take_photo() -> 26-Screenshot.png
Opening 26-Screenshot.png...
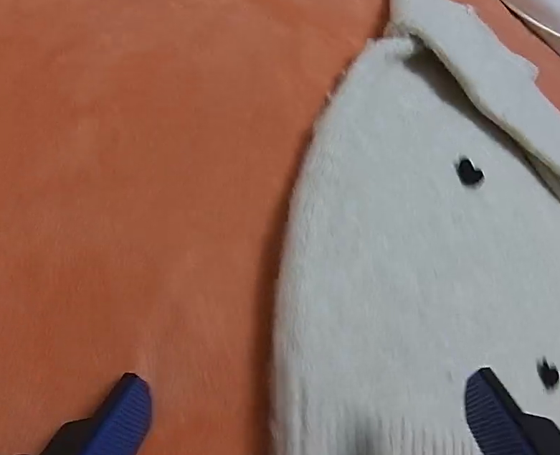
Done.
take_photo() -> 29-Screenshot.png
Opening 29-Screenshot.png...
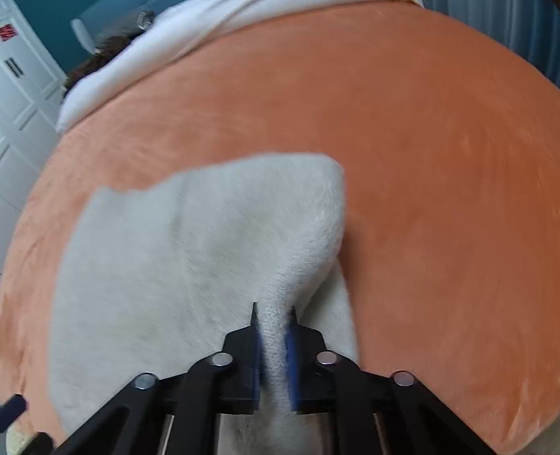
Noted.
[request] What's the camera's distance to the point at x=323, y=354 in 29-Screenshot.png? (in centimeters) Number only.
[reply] 7.7
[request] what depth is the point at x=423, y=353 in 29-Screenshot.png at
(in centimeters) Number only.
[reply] 13.2
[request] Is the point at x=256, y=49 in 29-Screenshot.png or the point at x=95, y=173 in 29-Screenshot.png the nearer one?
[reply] point at x=95, y=173 in 29-Screenshot.png
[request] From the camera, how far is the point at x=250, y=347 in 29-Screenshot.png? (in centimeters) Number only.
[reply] 8.4
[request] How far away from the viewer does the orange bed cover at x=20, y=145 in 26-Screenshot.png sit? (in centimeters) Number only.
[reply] 12.6
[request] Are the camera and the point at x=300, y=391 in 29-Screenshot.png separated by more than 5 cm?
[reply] Yes
